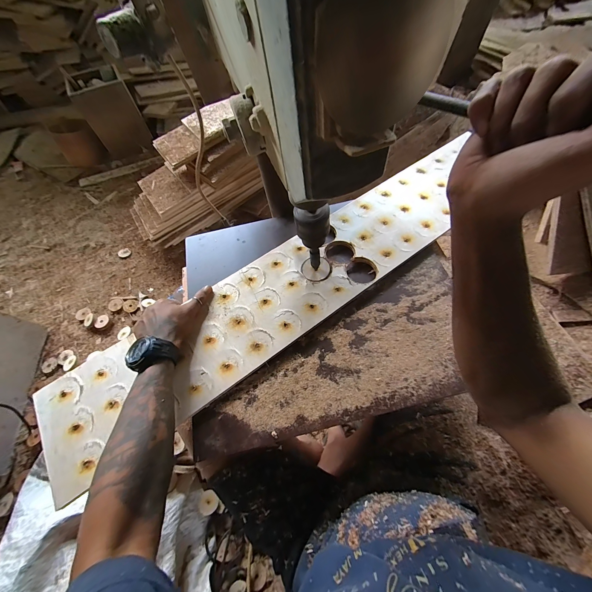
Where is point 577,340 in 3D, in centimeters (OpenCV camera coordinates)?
(91.3, 14.4, 80.8)

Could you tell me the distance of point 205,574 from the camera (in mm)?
630

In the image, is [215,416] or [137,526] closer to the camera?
[137,526]

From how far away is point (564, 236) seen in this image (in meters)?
0.804

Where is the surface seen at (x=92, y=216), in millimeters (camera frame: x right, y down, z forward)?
(-1025, -403, 1256)

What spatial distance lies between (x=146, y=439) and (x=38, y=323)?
1.039 m

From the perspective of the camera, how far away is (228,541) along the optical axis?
2.208 feet

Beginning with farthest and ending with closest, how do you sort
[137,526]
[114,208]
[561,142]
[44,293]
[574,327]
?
[114,208] → [44,293] → [574,327] → [137,526] → [561,142]

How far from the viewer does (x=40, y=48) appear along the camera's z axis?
157.1 centimetres

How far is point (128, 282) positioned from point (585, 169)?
1.256 metres

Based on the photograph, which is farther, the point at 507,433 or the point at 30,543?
the point at 30,543

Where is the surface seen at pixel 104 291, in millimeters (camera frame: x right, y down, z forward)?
(-797, -17, 1037)

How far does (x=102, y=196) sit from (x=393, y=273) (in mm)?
1554

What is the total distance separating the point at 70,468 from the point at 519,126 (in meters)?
0.615

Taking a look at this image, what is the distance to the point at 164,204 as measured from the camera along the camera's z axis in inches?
37.09

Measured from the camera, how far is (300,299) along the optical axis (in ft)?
1.478

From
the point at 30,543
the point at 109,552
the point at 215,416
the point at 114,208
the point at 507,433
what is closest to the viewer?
the point at 109,552

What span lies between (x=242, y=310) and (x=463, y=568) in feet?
1.305

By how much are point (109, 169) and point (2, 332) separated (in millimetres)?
995

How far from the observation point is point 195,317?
437 mm

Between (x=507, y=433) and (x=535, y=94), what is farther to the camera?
(x=507, y=433)

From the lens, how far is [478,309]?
9.12 inches

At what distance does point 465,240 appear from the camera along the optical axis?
0.684 feet
